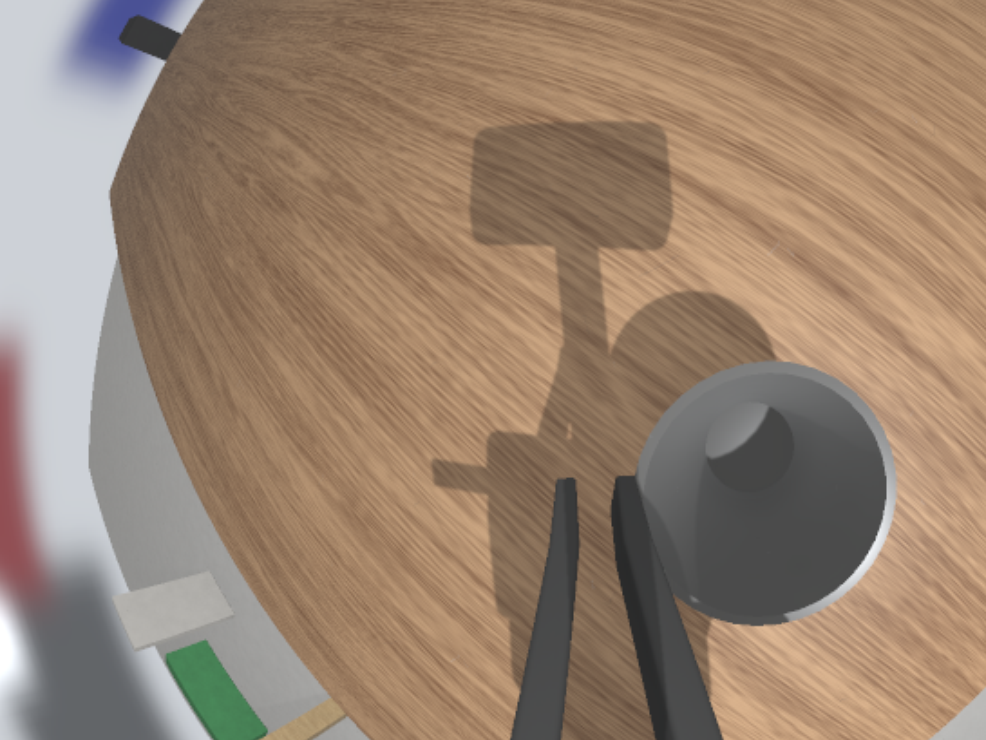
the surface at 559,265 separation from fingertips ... 165 millimetres
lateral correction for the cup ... Right
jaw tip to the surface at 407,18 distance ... 435 millimetres
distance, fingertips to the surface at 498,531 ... 167 millimetres
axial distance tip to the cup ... 39 millimetres
